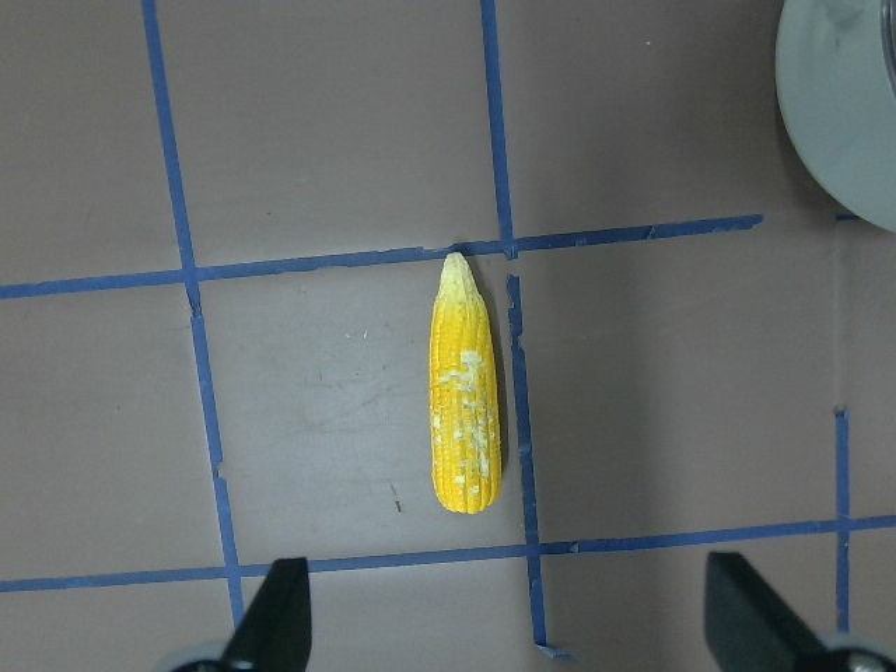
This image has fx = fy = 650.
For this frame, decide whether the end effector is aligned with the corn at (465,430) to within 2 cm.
nope
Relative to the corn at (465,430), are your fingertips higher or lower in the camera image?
lower
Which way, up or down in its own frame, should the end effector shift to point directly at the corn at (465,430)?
down
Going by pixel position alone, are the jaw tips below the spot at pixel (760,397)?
yep
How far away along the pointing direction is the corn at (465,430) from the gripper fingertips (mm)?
274
